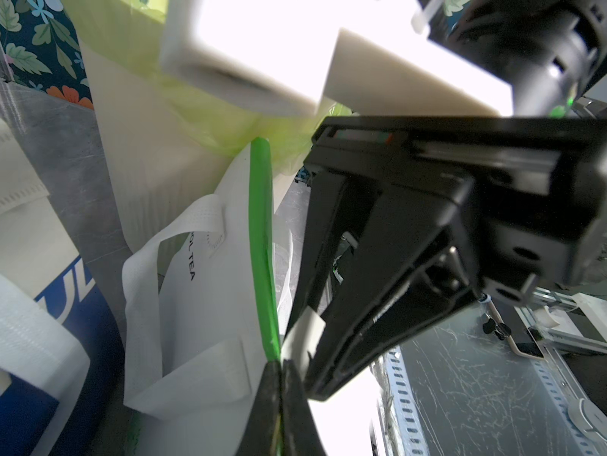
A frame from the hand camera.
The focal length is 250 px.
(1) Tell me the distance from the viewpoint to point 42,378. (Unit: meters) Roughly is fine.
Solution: Close to 0.13 m.
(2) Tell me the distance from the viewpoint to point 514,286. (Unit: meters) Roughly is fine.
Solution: Close to 0.09 m.
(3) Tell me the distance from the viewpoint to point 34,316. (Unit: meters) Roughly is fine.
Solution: Close to 0.12 m.
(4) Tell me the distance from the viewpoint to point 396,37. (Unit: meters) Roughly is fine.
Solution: Close to 0.07 m.
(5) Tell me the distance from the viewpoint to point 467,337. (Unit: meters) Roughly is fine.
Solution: Close to 0.54 m.
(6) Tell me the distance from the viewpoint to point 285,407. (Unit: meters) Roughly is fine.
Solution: Close to 0.07 m.
